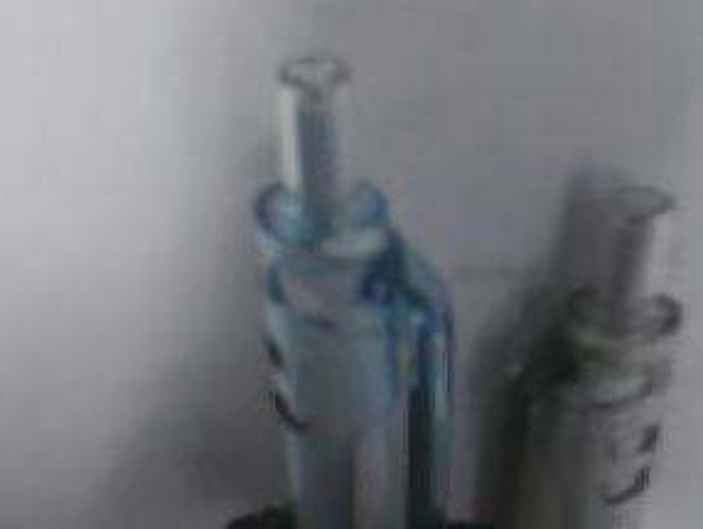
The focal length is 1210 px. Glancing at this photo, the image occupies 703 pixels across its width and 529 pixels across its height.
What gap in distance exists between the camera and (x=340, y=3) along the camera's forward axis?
10.3 centimetres

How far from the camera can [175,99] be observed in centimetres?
10.5

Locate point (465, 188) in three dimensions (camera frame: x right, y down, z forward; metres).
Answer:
(0.011, -0.007, 0.111)

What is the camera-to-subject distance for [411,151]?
109 mm

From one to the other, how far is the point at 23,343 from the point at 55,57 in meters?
0.029

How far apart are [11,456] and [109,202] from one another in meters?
0.030

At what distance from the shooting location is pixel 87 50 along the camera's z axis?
0.103m

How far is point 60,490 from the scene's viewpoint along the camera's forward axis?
12.3cm

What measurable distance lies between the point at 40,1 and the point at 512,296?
2.01 inches

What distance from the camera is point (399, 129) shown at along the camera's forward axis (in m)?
0.108

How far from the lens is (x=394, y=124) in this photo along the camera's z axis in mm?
108

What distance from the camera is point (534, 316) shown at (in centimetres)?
11.8

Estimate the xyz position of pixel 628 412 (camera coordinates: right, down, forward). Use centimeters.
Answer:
(2.8, 1.5, 12.2)

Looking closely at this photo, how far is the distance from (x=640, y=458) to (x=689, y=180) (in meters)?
0.030

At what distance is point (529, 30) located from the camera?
4.14 inches

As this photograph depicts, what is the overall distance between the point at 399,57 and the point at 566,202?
0.070 feet

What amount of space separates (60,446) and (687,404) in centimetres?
6.4

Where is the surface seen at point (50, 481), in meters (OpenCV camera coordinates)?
(-0.031, 0.022, 0.123)
